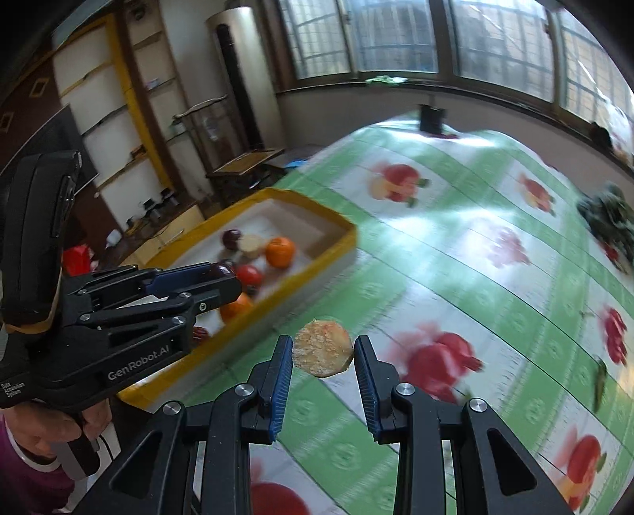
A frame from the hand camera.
Operator: In terms of depth, which comes first from the camera: point 238,180 or point 430,278? Answer in a sentence.
Robot: Point 430,278 is closest.
Operator: Tell me the distance from the viewpoint to point 365,94. No need to be exact. Tell me briefly.
Robot: Looks like 1.16 m.
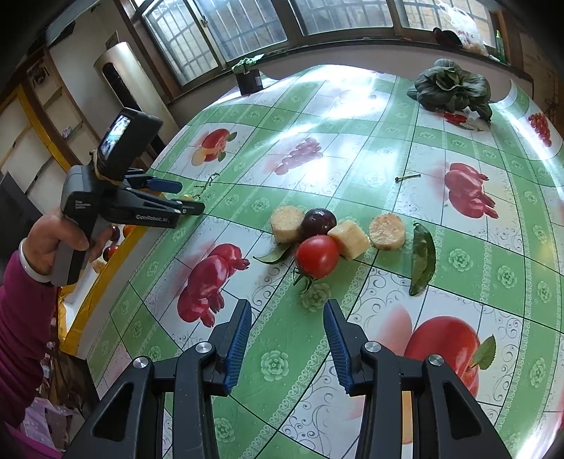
Operator: In terms of depth, which comes first from the camera: point 326,244 or point 351,148? Answer in a sentence.
Robot: Point 326,244 is closest.
Operator: Tell me the distance from the viewpoint to point 427,256. No need to be exact. Tell me briefly.
Robot: Looks like 0.14 m.
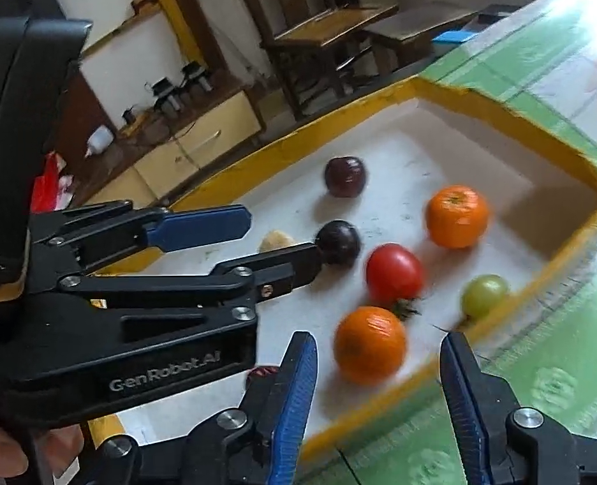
Operator: In terms of depth, which comes first from the camera: point 206,134 or point 90,289? Answer in a sentence.
Robot: Point 90,289 is closest.
Operator: Tell me the distance from the viewpoint to point 173,358. No need to be exact. Tell me briefly.
Robot: Looks like 0.10 m.
